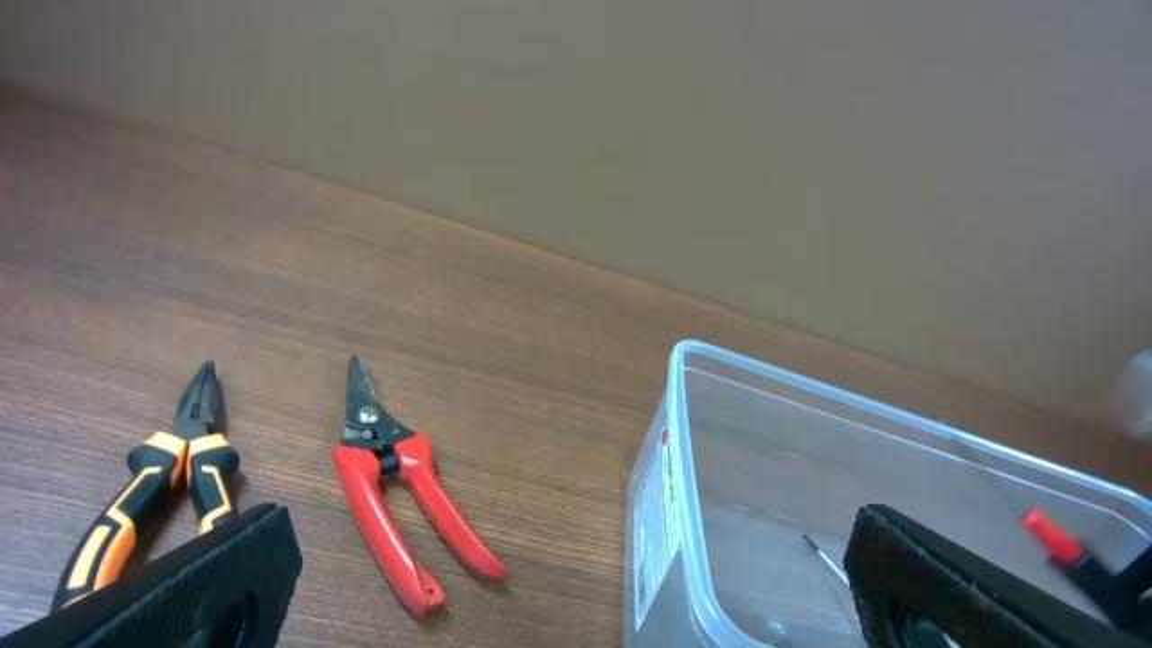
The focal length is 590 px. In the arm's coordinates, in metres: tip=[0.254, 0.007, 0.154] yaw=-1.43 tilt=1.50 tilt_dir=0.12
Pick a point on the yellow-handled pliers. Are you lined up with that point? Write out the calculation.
Yellow-handled pliers: pixel (189, 450)
Where the gripper would land if lowered straight down: below the image
Offset right in the image ~ -0.132 m
Offset up in the image ~ 0.131 m
Image right, in the arm's axes = (cos(yaw), sin(yaw)) = (cos(-1.43), sin(-1.43)) = (0.140, -0.990)
Image up, in the arm's axes = (-sin(yaw), cos(yaw)) = (0.990, 0.140)
Move = offset right * image right + offset up * image up = -0.132 * (0.140, -0.990) + 0.131 * (0.990, 0.140) = (0.111, 0.149) m
Target = tip + move = (0.254, 0.007) + (0.111, 0.149) = (0.365, 0.156) m
Distance to move = sqrt(0.111**2 + 0.149**2) = 0.186 m
Lined up (within 0.02 m)? 0.186 >= 0.02, so no
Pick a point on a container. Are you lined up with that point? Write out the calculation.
Container: pixel (774, 450)
Where the gripper would land if lowered straight down: below the image
Offset right in the image ~ 0.164 m
Offset up in the image ~ 0.198 m
Image right, in the arm's axes = (cos(yaw), sin(yaw)) = (cos(-1.43), sin(-1.43)) = (0.140, -0.990)
Image up, in the arm's axes = (-sin(yaw), cos(yaw)) = (0.990, 0.140)
Move = offset right * image right + offset up * image up = 0.164 * (0.140, -0.990) + 0.198 * (0.990, 0.140) = (0.219, -0.135) m
Target = tip + move = (0.254, 0.007) + (0.219, -0.135) = (0.473, -0.128) m
Distance to move = sqrt(0.219**2 + (-0.135)**2) = 0.257 m
Lined up (within 0.02 m)? 0.257 >= 0.02, so no
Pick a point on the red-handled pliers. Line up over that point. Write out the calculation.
Red-handled pliers: pixel (382, 450)
Where the gripper would land if lowered straight down: below the image
Offset right in the image ~ -0.054 m
Offset up in the image ~ 0.167 m
Image right, in the arm's axes = (cos(yaw), sin(yaw)) = (cos(-1.43), sin(-1.43)) = (0.140, -0.990)
Image up, in the arm's axes = (-sin(yaw), cos(yaw)) = (0.990, 0.140)
Move = offset right * image right + offset up * image up = -0.054 * (0.140, -0.990) + 0.167 * (0.990, 0.140) = (0.158, 0.077) m
Target = tip + move = (0.254, 0.007) + (0.158, 0.077) = (0.412, 0.084) m
Distance to move = sqrt(0.158**2 + 0.077**2) = 0.176 m
Lined up before the move (within 0.02 m)? 0.176 >= 0.02, so no
